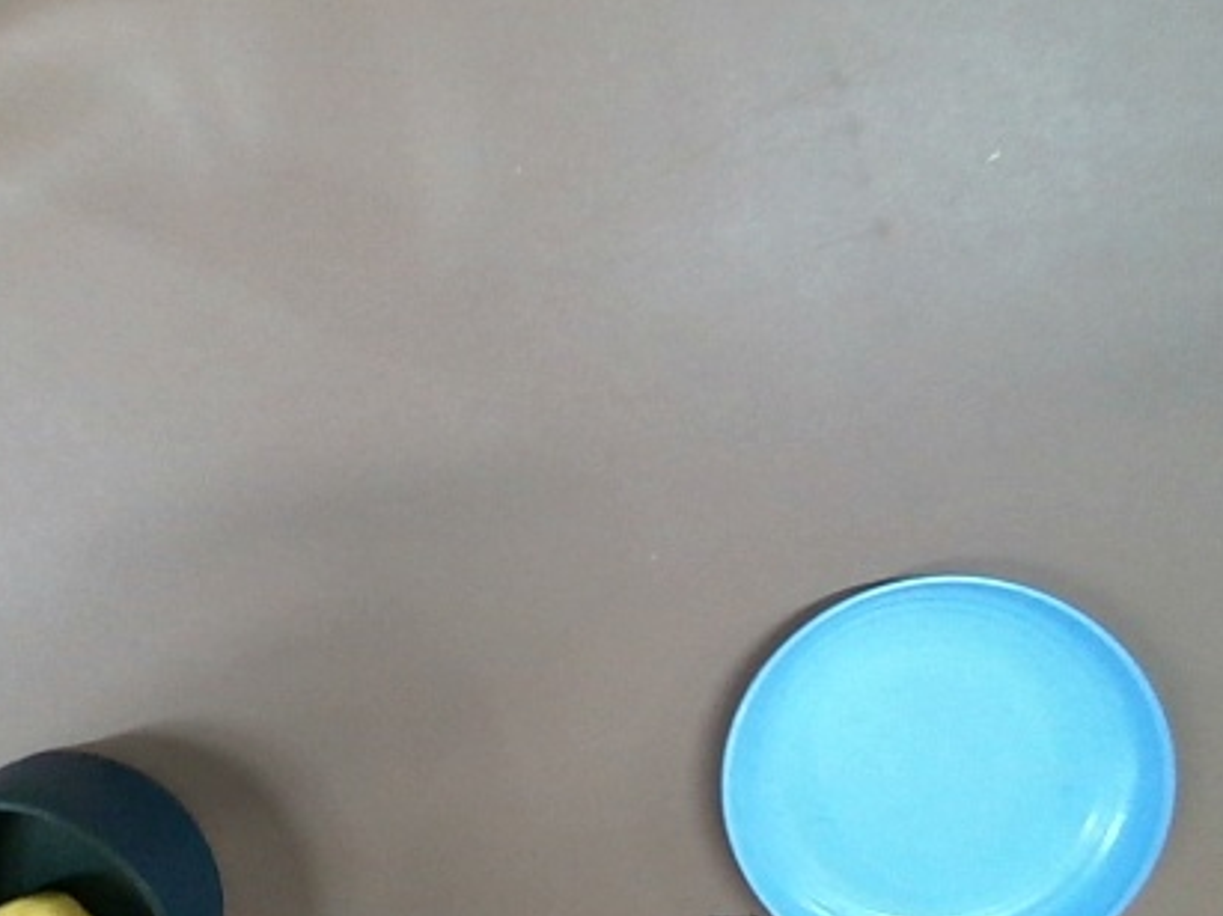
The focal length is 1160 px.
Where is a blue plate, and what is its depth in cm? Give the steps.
Pixel: (950, 774)
Edges: (724, 782), (1173, 782)
Apparent size = 1173 − 724 = 449 px
Physical size ≈ 19.6 cm
Depth = focal length × physical size ÷ apparent size = 1160 × 19.6 ÷ 449 = 50.6 cm
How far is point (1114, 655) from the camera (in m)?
0.504
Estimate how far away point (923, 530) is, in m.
0.529
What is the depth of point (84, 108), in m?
0.551
